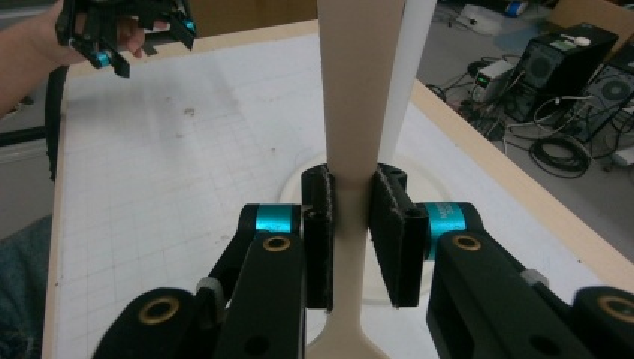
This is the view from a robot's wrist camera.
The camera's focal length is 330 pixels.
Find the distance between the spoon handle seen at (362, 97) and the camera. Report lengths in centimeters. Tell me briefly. 7.7 cm, roughly.
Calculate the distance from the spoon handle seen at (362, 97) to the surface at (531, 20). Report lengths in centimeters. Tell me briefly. Straight line: 309.4 cm.
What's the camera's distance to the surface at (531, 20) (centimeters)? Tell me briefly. Roughly 243.8 cm from the viewpoint.
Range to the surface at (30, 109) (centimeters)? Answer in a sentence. I'd say 149.9 cm.
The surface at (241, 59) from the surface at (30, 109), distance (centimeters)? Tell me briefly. 148.8 cm
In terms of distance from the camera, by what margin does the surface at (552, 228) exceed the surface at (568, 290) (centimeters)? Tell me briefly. Just about 5.1 cm.
